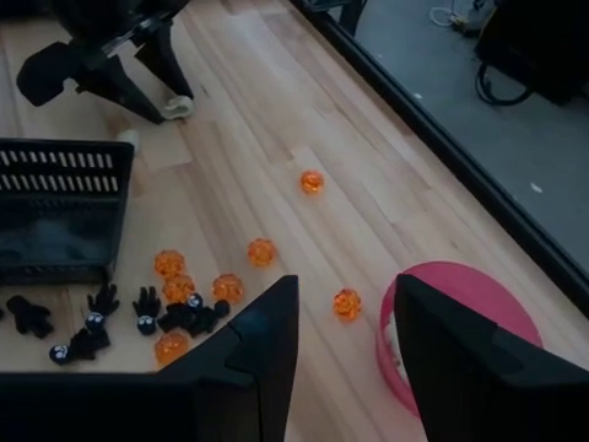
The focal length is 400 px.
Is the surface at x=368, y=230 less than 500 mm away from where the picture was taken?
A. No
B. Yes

B.

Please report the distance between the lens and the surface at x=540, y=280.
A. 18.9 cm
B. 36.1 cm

B.

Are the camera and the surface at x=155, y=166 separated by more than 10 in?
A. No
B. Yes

B.

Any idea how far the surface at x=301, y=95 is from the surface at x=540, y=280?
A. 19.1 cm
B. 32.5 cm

B.

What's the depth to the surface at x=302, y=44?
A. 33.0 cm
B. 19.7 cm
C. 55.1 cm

C.

